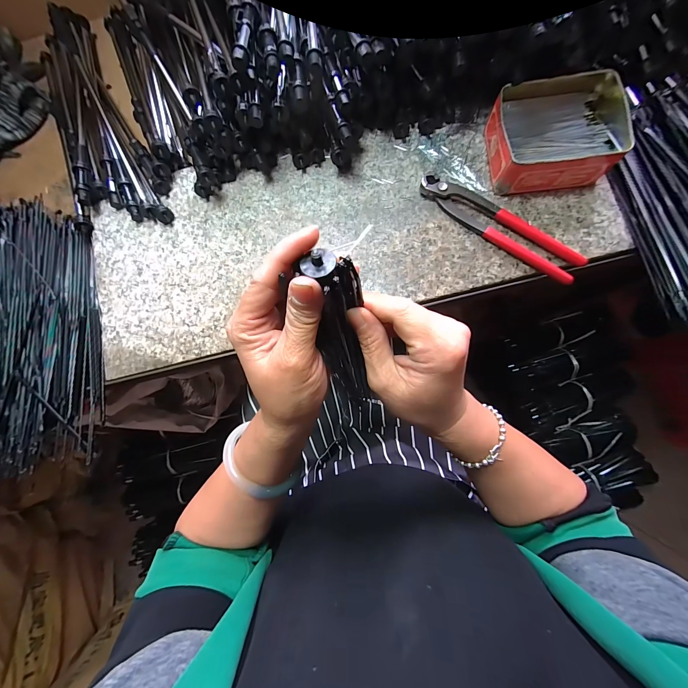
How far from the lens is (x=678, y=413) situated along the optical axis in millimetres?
998

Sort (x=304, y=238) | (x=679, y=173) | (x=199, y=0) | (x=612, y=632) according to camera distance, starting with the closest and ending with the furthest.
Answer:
(x=304, y=238) → (x=612, y=632) → (x=679, y=173) → (x=199, y=0)

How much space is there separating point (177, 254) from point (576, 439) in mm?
1125

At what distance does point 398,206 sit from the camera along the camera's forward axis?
13.76 inches

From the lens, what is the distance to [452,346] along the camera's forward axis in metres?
0.17

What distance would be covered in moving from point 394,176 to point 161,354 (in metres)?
0.36

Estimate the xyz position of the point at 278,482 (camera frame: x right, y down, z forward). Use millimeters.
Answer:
(-54, 115, 239)

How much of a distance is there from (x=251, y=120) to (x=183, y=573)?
1.381 feet

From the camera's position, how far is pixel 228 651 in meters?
0.17

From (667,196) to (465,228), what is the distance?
20.3 centimetres

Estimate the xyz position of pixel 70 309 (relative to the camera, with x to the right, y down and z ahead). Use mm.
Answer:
(-349, -44, 369)

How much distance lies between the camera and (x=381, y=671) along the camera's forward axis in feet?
0.52

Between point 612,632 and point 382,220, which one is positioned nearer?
point 612,632

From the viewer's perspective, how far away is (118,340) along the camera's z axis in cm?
35.8

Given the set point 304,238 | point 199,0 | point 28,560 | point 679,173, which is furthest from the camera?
point 28,560

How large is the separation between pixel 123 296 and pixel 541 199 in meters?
0.52

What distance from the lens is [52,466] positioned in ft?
3.30

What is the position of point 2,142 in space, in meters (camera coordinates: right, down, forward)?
(-0.498, -0.294, 0.422)

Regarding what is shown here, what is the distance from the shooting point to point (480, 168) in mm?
346

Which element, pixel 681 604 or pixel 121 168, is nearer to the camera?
pixel 681 604

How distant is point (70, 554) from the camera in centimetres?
101.3

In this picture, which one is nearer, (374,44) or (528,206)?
(374,44)

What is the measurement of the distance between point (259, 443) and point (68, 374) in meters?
0.31
